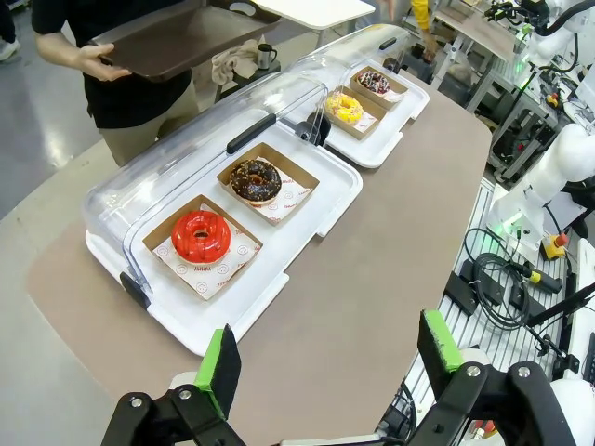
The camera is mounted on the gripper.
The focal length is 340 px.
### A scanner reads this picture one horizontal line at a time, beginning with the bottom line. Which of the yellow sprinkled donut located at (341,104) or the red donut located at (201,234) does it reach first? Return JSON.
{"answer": "the red donut"}

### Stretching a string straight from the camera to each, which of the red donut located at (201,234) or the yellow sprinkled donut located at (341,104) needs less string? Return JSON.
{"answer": "the red donut"}

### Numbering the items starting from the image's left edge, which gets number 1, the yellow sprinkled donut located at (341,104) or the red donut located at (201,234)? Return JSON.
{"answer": "the red donut"}

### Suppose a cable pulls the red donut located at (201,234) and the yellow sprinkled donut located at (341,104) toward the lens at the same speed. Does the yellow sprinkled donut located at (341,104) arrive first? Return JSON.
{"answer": "no"}

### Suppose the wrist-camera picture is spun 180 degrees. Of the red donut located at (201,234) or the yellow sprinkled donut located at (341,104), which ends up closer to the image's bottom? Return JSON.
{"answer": "the yellow sprinkled donut"}

